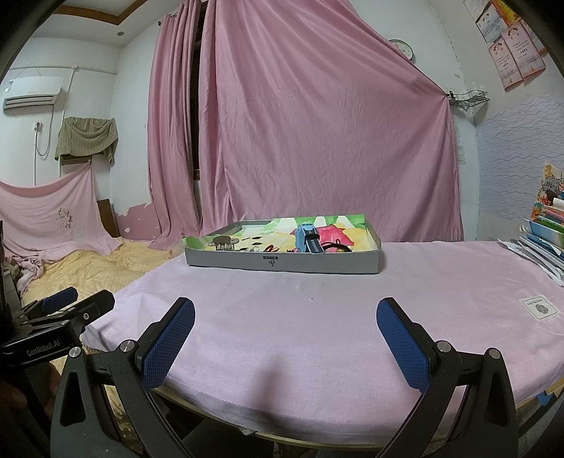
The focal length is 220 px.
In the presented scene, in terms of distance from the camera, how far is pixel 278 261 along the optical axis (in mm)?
325

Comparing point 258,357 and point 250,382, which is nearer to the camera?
point 250,382

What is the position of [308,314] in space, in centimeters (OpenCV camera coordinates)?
(2.7, 8.3, 22.4)

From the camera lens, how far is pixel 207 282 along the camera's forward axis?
12.37 inches

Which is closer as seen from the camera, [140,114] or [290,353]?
[290,353]

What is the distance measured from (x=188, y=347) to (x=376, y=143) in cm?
119.4

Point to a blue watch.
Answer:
[308,240]

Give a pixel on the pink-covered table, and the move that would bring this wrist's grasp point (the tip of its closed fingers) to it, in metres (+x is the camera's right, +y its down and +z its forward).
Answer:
(317, 310), offset (0.037, 0.044, 0.099)

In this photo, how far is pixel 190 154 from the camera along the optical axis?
4.661 feet

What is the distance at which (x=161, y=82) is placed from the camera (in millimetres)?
1314

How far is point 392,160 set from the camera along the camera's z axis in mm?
1007

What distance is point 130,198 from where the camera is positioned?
1.833 m

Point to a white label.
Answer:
(538, 307)

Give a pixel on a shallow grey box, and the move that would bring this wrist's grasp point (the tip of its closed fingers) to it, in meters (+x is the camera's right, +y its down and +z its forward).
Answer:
[282, 261], offset (-0.003, 0.000, 0.195)

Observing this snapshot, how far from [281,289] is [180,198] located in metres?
1.534

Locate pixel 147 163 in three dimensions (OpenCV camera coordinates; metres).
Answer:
(-1.257, -0.680, 1.623)

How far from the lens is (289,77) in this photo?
3.450 ft

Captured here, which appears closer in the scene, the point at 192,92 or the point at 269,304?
the point at 269,304

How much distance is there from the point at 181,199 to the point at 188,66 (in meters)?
1.111

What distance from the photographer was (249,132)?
1.131 m

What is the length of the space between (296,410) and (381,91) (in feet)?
4.404
